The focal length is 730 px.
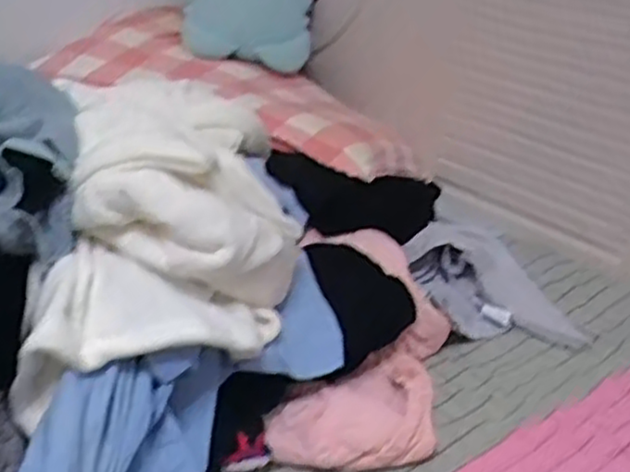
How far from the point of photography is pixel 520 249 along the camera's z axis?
4.585ft

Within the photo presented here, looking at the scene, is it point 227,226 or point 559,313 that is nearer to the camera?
point 227,226

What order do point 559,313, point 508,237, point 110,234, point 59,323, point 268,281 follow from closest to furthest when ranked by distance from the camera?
point 59,323, point 110,234, point 268,281, point 559,313, point 508,237

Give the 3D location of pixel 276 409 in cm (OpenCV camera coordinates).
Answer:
(-4.5, 20.2, 85.1)

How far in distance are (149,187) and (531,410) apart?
21.91 inches

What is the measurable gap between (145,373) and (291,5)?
3.476 feet

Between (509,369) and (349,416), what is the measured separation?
0.921 ft

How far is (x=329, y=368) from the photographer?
820 mm

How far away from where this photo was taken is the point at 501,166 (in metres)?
1.412

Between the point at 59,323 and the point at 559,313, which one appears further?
the point at 559,313

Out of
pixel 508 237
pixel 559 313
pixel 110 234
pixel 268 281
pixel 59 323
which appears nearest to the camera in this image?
pixel 59 323

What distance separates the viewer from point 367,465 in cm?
80.5

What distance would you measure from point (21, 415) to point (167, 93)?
0.570 metres

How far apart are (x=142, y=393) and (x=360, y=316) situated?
0.315m

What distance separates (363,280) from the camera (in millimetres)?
933

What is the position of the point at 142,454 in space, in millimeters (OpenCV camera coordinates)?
(-163, 206, 690)

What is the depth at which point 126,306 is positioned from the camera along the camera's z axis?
0.686 meters

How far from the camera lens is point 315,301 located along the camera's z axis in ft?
2.884

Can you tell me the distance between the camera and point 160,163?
0.709 m

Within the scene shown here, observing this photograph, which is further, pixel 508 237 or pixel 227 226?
pixel 508 237

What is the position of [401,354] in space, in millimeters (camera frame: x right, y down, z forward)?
(115, 156, 966)

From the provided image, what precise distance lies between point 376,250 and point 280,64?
1.829ft

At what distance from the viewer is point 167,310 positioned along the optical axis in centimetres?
68.4
